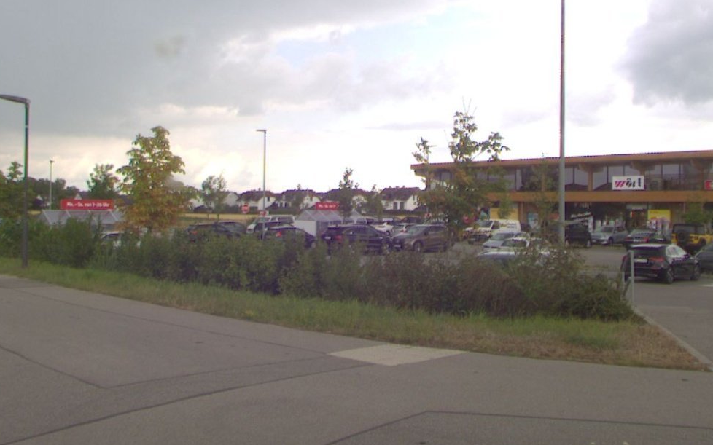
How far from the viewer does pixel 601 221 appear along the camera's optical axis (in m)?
69.4

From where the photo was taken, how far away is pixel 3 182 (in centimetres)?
3412

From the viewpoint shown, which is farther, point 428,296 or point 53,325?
point 428,296

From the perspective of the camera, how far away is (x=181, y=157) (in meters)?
25.3

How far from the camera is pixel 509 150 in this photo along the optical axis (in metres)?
15.1

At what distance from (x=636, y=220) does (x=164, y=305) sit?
2818 inches

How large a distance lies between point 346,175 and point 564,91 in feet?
98.6

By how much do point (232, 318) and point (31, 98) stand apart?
34.5 ft

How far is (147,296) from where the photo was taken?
38.5 feet

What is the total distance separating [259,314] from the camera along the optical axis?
9.69 metres

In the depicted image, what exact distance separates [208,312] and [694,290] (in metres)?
20.6

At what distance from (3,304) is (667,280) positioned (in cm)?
2332

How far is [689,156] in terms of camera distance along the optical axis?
68.5 metres

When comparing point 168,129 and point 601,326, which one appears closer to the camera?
point 601,326

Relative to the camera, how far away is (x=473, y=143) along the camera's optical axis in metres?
15.2

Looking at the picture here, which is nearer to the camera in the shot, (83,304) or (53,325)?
(53,325)

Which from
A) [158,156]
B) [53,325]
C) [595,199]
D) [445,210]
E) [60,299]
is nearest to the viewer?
[53,325]

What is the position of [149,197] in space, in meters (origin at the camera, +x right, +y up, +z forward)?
(-6.84, 0.82, 23.39)

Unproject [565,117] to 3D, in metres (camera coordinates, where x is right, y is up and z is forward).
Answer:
(4.96, 2.41, 17.05)

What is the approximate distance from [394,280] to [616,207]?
226 ft

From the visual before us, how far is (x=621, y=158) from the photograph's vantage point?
73371 mm

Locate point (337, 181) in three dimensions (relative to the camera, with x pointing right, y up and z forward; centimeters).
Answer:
(-123, 257, 4677)

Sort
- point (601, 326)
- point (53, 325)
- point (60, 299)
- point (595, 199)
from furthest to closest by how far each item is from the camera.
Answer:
point (595, 199) → point (60, 299) → point (601, 326) → point (53, 325)
